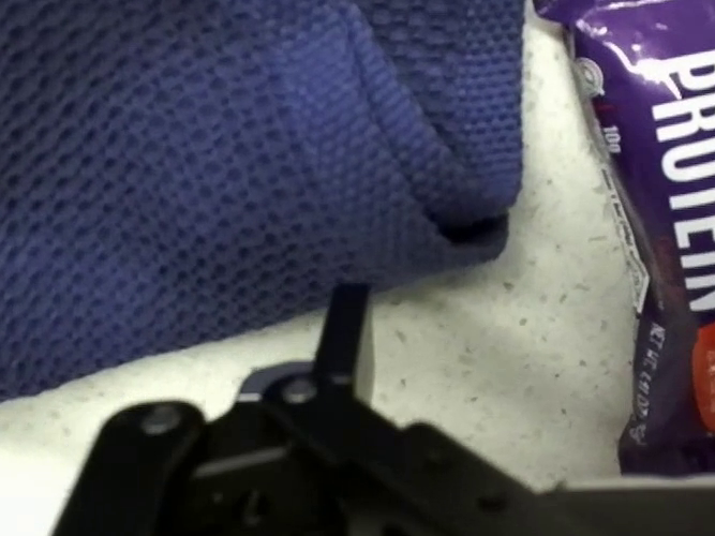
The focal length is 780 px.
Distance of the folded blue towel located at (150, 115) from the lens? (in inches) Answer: 7.0 inches
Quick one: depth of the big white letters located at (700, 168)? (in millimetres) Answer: 161 millimetres
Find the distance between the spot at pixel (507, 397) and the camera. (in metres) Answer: 0.223 metres
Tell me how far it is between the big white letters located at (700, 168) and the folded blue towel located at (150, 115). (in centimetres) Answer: 12.1 centimetres
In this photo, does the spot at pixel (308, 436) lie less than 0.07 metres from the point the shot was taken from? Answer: no
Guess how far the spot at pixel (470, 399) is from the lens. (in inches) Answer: 8.8 inches
